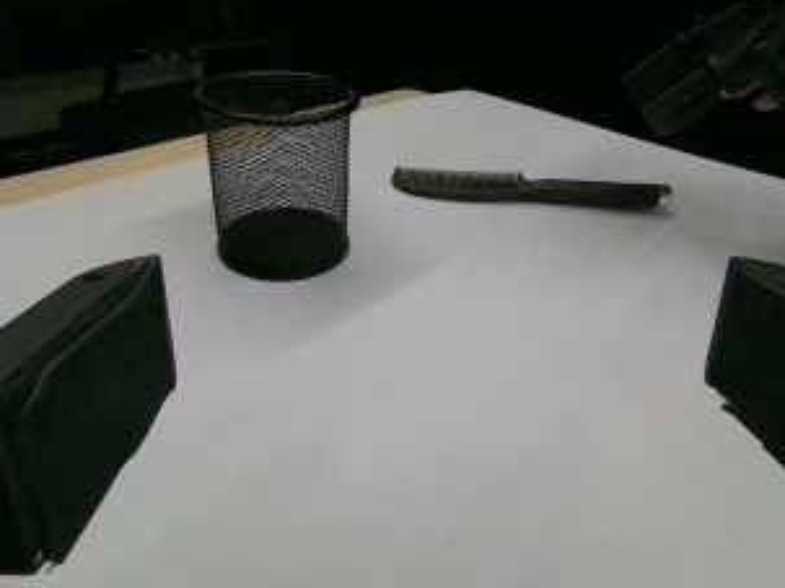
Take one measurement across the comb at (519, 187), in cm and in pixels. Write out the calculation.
Physical size ≈ 21.5 cm
Opposite edges: (392, 181), (668, 196)
Size in the image = √((668 − 392)² + (196 − 181)²) = 276 px
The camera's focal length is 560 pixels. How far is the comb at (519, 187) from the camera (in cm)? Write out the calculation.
Distance from the camera = focal length × physical size / size in the image = 560 × 21.5 / 276 = 43.6 cm
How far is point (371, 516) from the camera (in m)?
0.21
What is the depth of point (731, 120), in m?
1.06
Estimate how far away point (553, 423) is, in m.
0.25
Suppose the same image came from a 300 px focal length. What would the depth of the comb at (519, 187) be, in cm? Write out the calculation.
Distance from the camera = focal length × physical size / size in the image = 300 × 21.5 / 276 = 23.4 cm
